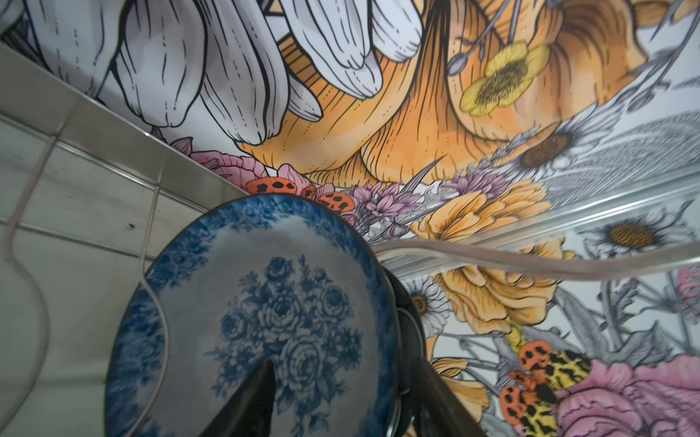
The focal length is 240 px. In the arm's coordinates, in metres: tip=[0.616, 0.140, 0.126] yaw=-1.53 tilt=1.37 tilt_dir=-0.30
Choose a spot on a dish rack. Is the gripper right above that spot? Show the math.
Dish rack: at (66, 229)
Going straight down, the gripper lands at: (296, 379)
Offset right in the picture ≈ -0.082 m
Offset up in the picture ≈ 0.055 m
Picture right, in the arm's axes = (cos(yaw), sin(yaw)) = (cos(-1.53), sin(-1.53)) = (0.041, -0.999)
Picture up, in the arm's axes = (-sin(yaw), cos(yaw)) = (0.999, 0.041)
Move = offset right × picture right + offset up × picture up = -0.082 × (0.041, -0.999) + 0.055 × (0.999, 0.041) = (0.052, 0.084) m
New position = tip + move = (0.616, 0.140) + (0.052, 0.084) = (0.668, 0.224) m
Length of the move = √(0.052² + 0.084²) = 0.099 m
Lined up (within 0.02 m)? 0.099 ≥ 0.02, so no
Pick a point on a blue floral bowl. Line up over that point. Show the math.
Blue floral bowl: at (268, 281)
Going straight down, the gripper lands at: (296, 379)
Offset right in the picture ≈ -0.014 m
Offset up in the picture ≈ 0.040 m
Picture right, in the arm's axes = (cos(yaw), sin(yaw)) = (cos(-1.53), sin(-1.53)) = (0.041, -0.999)
Picture up, in the arm's axes = (-sin(yaw), cos(yaw)) = (0.999, 0.041)
Move = offset right × picture right + offset up × picture up = -0.014 × (0.041, -0.999) + 0.040 × (0.999, 0.041) = (0.039, 0.016) m
New position = tip + move = (0.616, 0.140) + (0.039, 0.016) = (0.655, 0.156) m
Length of the move = √(0.039² + 0.016²) = 0.042 m
Lined up before the move (within 0.02 m)? 0.042 ≥ 0.02, so no
